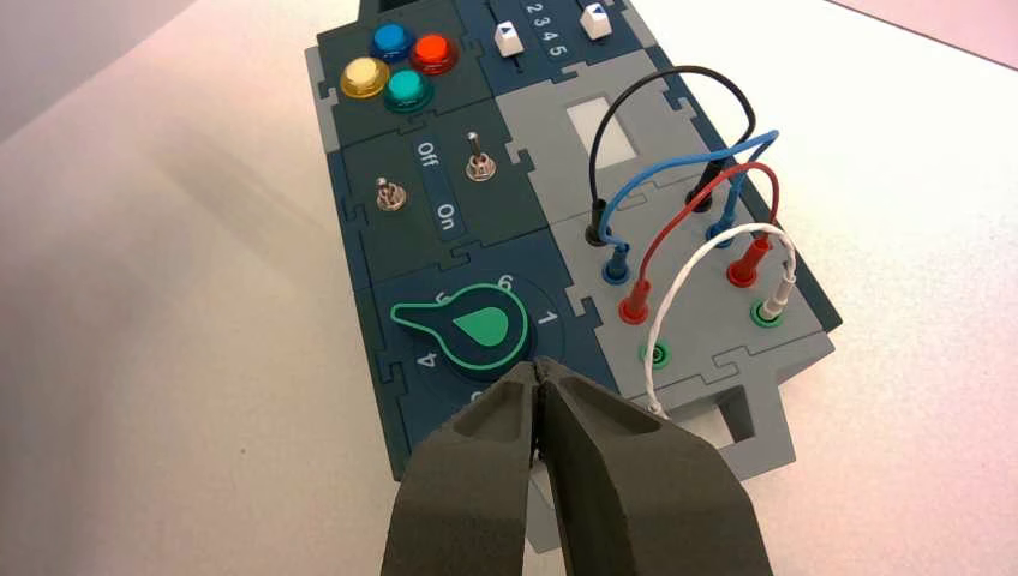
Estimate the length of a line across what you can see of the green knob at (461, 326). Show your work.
Actual size: about 3.8 cm
Edge pixels: (443, 352), (493, 284)
Apparent size = sqrt((493 - 443)^2 + (352 - 284)^2) = 84 px
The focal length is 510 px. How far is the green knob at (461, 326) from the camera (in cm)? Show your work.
Distance from the camera = focal length * actual size / apparent size = 510 * 3.8 / 84 = 23.1 cm
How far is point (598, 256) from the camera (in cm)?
25.8
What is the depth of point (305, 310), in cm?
36.3
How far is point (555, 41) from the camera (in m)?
0.322
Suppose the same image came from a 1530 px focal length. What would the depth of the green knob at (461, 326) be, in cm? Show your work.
Distance from the camera = focal length * actual size / apparent size = 1530 * 3.8 / 84 = 69.2 cm
